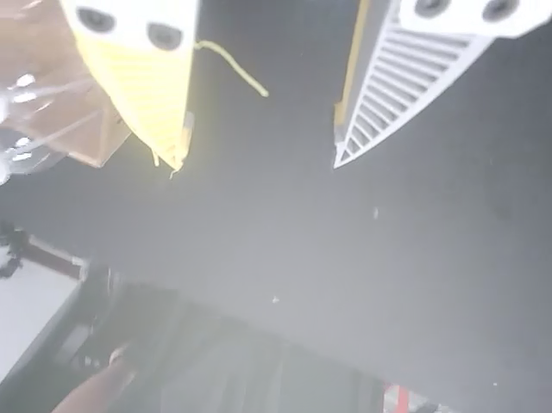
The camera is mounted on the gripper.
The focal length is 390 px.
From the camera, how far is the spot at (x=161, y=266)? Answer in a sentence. The camera is separated from the spot at (x=161, y=266) by 0.403 m.
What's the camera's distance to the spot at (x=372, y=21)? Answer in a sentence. In camera coordinates, the spot at (x=372, y=21) has a depth of 0.085 m.
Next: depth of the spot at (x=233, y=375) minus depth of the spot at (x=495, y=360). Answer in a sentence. The difference in camera distance, the spot at (x=233, y=375) minus the spot at (x=495, y=360), is 0.140 m.
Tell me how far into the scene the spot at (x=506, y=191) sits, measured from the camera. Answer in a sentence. Looking through the camera, the spot at (x=506, y=191) is about 0.266 m away.
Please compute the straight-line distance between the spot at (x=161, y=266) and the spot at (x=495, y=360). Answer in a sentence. From the spot at (x=161, y=266) to the spot at (x=495, y=360) it is 0.361 m.
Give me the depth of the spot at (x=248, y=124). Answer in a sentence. From the viewpoint of this photo, the spot at (x=248, y=124) is 0.273 m away.
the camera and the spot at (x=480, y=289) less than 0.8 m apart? Yes.
